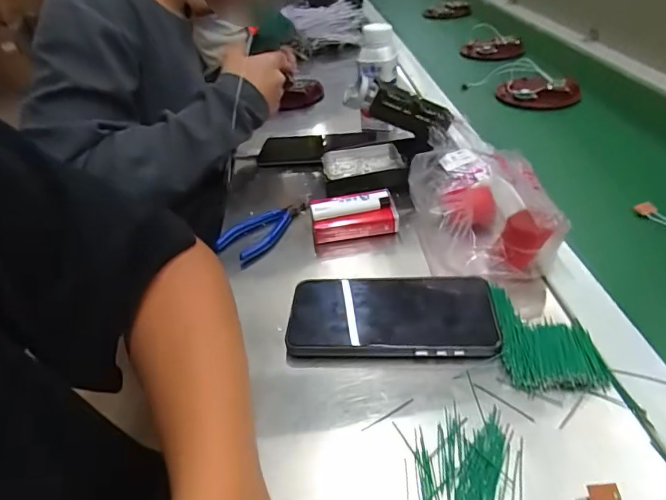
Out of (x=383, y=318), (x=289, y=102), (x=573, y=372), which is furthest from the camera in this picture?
(x=289, y=102)

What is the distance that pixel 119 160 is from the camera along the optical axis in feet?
1.62

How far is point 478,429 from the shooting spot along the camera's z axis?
291mm

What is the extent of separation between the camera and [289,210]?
510mm

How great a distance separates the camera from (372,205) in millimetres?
460

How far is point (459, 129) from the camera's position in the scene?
0.49m

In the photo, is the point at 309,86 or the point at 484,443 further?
the point at 309,86

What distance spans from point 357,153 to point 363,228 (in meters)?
0.16

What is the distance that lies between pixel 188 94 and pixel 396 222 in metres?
0.31

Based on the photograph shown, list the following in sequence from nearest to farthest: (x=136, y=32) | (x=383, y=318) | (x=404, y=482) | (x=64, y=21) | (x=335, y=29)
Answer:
(x=404, y=482) → (x=383, y=318) → (x=64, y=21) → (x=136, y=32) → (x=335, y=29)

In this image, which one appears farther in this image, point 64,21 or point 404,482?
point 64,21

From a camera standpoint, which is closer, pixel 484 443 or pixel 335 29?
pixel 484 443

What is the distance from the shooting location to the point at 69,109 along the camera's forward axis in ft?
1.57

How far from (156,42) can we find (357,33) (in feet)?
1.87

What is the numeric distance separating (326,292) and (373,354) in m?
0.07

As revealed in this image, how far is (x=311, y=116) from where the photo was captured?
771mm

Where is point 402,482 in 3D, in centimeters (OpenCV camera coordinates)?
(4.2, 14.1, 27.1)

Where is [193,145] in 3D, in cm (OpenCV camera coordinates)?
(-16.0, -12.0, 51.5)

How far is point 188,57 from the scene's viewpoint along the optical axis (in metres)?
0.59

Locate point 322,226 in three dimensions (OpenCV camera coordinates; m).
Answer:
(-0.011, -0.024, 0.458)

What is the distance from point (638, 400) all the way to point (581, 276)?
0.386 feet

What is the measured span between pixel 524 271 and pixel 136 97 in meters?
0.46

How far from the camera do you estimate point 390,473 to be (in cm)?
27.6
